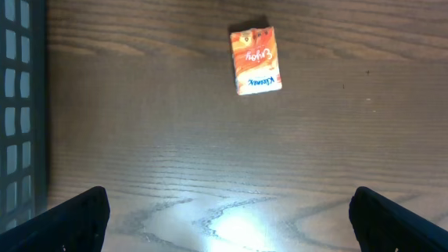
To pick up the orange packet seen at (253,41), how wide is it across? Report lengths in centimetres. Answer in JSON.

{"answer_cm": 5.0}

